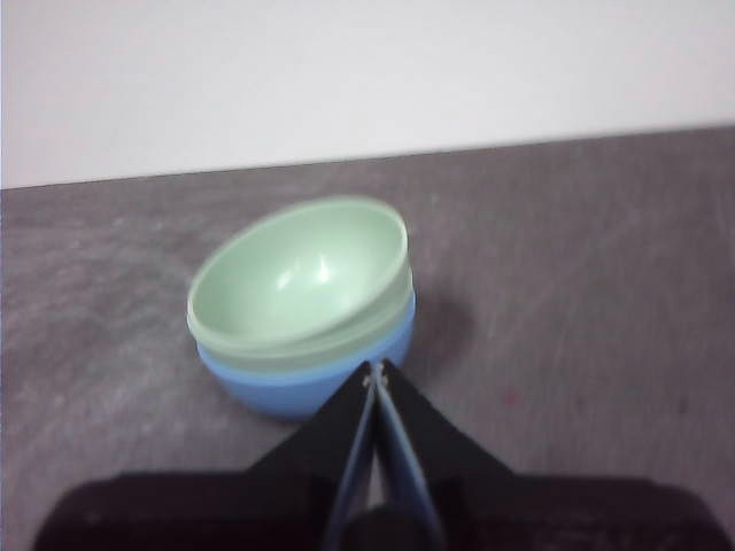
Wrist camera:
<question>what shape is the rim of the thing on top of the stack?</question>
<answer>round, looks oval from this angle</answer>
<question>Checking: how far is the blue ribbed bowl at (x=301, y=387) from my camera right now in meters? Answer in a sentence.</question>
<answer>The blue ribbed bowl at (x=301, y=387) is at a depth of 0.27 metres.</answer>
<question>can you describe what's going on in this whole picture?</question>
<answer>a pale green bowl sits tilted inside a blue bowl on a dark, mottled surface with a plain whitish area behind it. the dark gripper fingers poke in from the bottom of the view, and the image is a bit blurry.</answer>
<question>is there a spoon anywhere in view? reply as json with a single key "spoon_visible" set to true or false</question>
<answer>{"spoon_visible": false}</answer>
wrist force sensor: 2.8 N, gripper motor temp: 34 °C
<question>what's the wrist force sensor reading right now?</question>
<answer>the wrist force sensor reads 2.8 N.</answer>
